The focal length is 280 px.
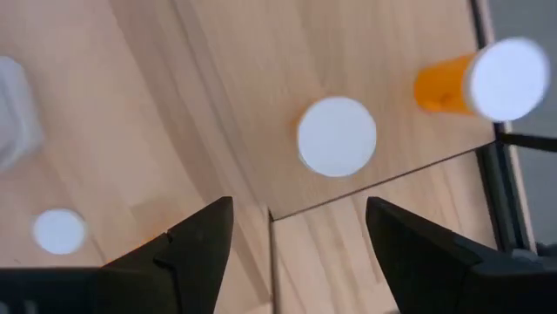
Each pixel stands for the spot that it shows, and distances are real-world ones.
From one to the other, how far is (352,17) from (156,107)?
0.599 feet

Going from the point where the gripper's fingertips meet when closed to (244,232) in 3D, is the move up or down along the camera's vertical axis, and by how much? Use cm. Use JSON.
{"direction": "down", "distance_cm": 5.6}

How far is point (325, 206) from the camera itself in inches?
11.15

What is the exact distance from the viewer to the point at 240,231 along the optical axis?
0.931 ft

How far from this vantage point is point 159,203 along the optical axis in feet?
0.896

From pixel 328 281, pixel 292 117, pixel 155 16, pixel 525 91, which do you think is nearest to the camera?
pixel 525 91

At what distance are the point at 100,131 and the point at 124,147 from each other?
0.025 m

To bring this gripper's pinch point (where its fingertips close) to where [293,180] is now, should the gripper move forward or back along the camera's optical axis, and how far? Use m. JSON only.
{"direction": "forward", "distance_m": 0.121}

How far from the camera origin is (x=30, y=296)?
0.035 m

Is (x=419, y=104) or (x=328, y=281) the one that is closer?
(x=419, y=104)

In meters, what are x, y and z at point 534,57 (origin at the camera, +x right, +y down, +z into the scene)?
(0.145, -0.057, 0.155)

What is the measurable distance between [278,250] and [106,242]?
0.568 feet

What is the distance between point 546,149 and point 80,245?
1.322ft

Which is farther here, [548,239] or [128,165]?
[548,239]

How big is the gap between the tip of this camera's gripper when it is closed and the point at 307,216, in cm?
18.1

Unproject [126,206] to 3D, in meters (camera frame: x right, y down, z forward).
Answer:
(-0.146, 0.046, 0.272)

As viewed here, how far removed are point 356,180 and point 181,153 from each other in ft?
0.529

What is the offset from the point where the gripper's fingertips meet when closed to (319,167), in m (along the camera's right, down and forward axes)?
(0.014, -0.014, 0.051)

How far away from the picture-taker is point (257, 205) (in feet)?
0.919

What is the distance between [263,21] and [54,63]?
0.623 ft

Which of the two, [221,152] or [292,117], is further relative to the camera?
[221,152]

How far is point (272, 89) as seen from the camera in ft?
0.706

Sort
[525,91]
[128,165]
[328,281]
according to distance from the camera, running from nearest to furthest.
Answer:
[525,91] → [128,165] → [328,281]

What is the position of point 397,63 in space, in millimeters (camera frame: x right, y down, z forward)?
(94, -74, 217)

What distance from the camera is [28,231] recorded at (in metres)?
0.272

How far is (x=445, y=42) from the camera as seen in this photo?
0.708 feet

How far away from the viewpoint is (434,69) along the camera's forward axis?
0.204 m
